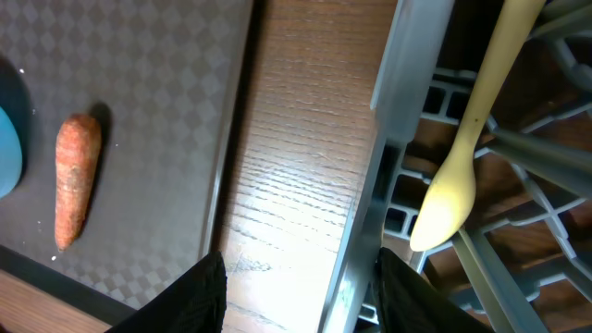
> Given the pale yellow spoon located at x=449, y=200, is the carrot located at x=79, y=135 left or right of it in the image?
Left
> Considering only the image's vertical axis, to reach the pale yellow spoon located at x=449, y=200, which way does the carrot located at x=79, y=135 need to move?
Down
> If the gripper picked up the pale yellow spoon located at x=449, y=200, would it bring it closer to the camera or farther from the camera to place it at the carrot located at x=79, y=135?
Farther
